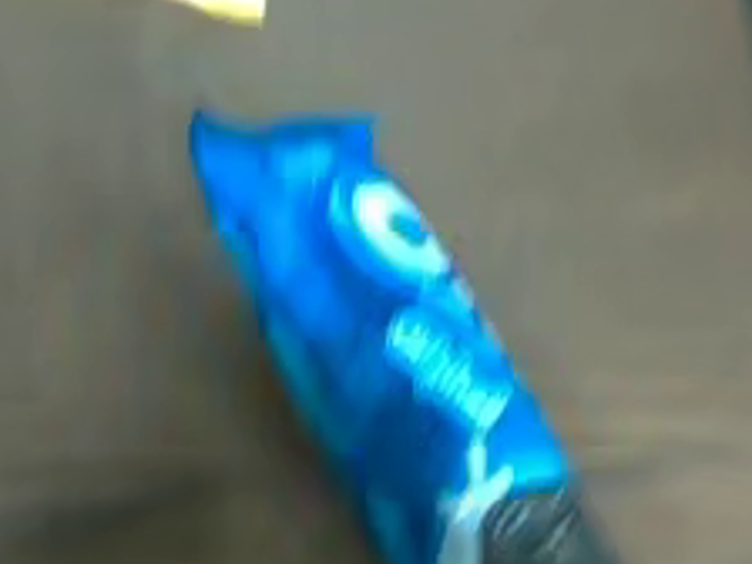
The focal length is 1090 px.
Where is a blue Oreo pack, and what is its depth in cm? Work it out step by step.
Position in the image: (417, 407)
Edge pixels: (359, 507), (538, 408)
Size in pixels = sqrt((538 - 359)^2 + (507 - 408)^2) = 205 px
Actual size: about 4.5 cm
Depth = focal length * actual size / size in pixels = 1090 * 4.5 / 205 = 23.9 cm
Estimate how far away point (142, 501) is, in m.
0.246
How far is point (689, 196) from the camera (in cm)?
32.6
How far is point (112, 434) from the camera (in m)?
0.252
